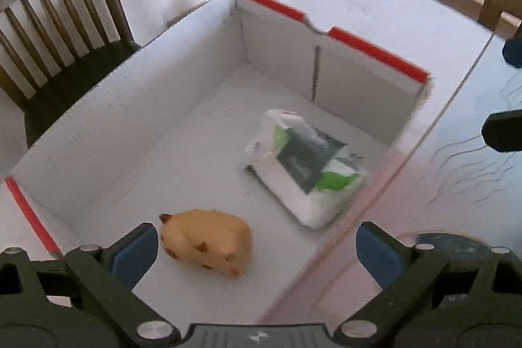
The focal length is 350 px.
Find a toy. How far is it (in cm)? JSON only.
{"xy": [209, 245], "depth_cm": 24.0}
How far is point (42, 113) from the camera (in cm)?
83.2
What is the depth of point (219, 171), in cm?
32.3
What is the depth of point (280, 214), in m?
0.295
